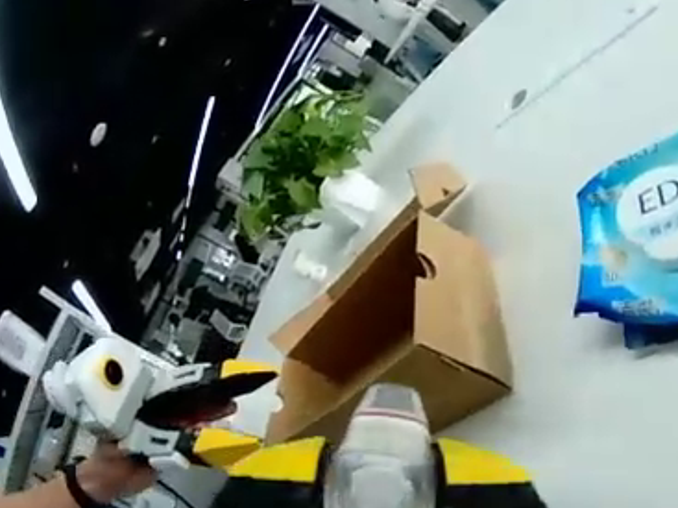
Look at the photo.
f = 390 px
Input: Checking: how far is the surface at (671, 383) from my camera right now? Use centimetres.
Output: 14
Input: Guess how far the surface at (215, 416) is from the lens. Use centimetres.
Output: 31
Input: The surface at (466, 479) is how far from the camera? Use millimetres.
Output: 79
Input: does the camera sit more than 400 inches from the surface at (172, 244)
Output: No
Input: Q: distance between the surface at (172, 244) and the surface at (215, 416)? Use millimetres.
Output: 5736
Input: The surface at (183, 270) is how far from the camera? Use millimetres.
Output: 5606
